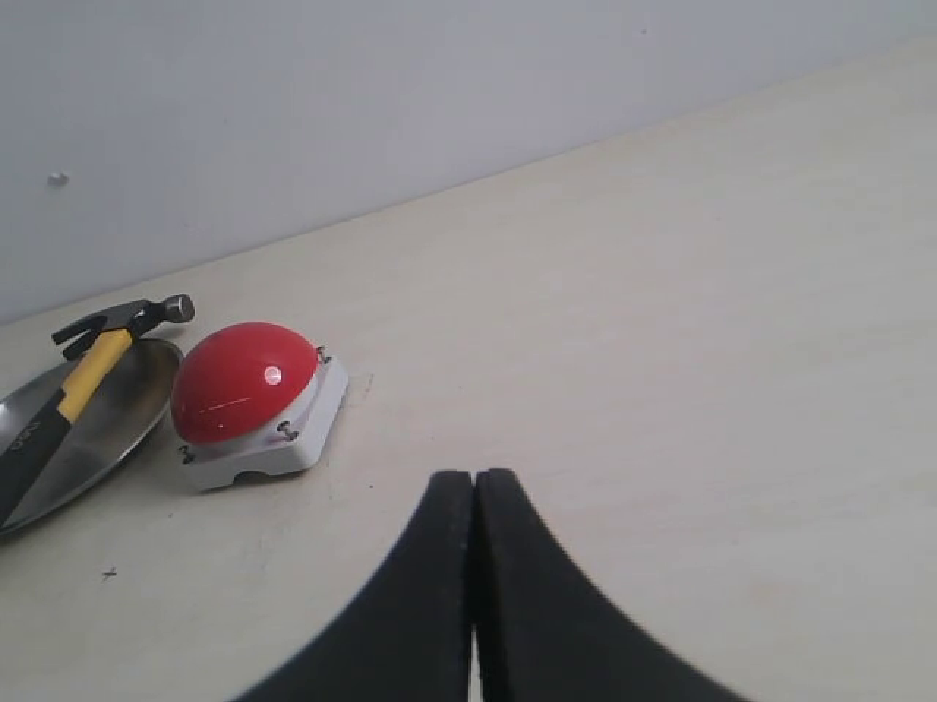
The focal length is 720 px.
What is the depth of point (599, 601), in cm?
8.0
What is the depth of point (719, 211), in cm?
50.6
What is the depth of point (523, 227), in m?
0.585
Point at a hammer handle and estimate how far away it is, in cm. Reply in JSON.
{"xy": [24, 459], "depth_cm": 44.8}
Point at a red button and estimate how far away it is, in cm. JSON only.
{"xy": [242, 376], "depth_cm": 42.0}
